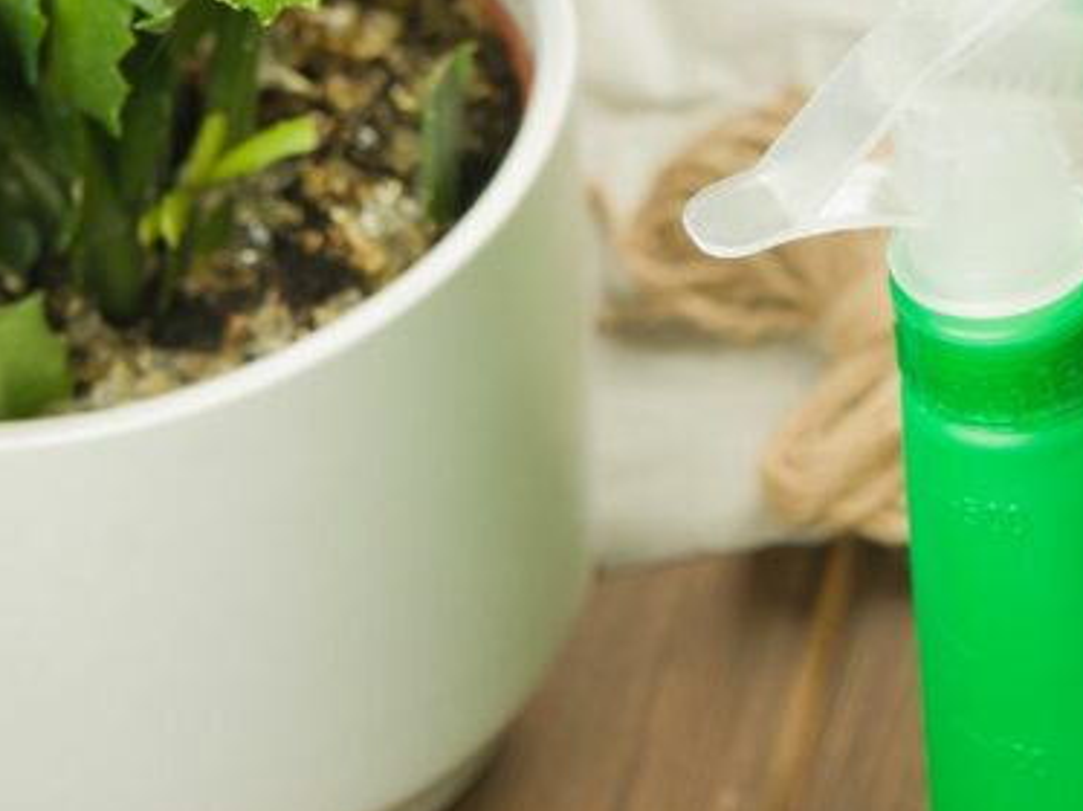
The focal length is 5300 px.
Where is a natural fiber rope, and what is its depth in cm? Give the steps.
Position in the image: (777, 305)
Edge pixels: (673, 160), (902, 540)
Span in the image = √((902 - 673)² + (540 - 160)²) = 444 px
Physical span ≈ 8.4 cm
Distance from the camera = focal length × physical span / span in the image = 5300 × 8.4 / 444 = 100.3 cm
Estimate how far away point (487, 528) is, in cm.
86.6
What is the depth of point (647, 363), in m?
1.003
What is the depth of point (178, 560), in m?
0.829
